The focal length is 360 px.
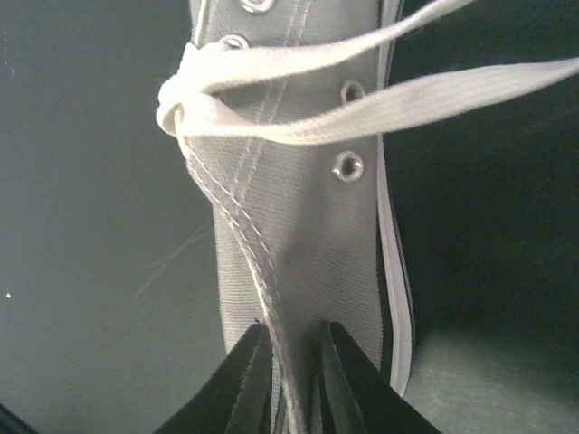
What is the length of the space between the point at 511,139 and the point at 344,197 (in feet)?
0.17

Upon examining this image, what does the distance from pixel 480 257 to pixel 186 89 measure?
0.332 feet

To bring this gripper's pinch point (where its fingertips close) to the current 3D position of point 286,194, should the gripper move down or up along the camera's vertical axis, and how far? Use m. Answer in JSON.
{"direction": "up", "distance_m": 0.040}

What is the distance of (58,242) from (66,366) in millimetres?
95

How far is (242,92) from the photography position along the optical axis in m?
0.10

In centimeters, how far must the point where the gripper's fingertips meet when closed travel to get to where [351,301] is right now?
2.3

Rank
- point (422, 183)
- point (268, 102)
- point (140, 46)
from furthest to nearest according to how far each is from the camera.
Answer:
point (140, 46) → point (422, 183) → point (268, 102)

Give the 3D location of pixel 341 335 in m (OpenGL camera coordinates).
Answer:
(0.013, -0.026, -0.079)

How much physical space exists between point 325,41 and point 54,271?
0.28m

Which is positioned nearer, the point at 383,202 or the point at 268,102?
the point at 268,102

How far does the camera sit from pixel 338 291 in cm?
10.6

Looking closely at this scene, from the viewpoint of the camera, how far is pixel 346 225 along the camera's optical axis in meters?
0.11

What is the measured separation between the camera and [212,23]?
0.10 m

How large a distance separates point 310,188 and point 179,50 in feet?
0.44

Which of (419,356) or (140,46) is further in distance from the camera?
(140,46)

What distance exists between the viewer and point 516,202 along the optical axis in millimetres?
104

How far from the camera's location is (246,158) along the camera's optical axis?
3.74 inches

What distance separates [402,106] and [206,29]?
59 millimetres

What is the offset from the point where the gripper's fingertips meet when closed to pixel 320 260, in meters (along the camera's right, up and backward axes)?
(0.007, 0.021, -0.007)

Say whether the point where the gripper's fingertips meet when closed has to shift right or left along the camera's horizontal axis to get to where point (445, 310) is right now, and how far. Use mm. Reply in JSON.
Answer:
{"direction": "right", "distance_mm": 50}

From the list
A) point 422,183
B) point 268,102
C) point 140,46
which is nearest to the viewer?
point 268,102

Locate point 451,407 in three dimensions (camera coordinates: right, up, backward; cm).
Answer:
(5.5, -6.3, -11.6)

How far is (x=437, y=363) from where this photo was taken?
118mm

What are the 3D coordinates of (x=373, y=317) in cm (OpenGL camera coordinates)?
(2.8, -3.2, -11.4)

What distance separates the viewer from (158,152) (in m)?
0.20

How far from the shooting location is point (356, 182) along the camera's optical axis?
0.11m

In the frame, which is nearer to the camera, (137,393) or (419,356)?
(419,356)
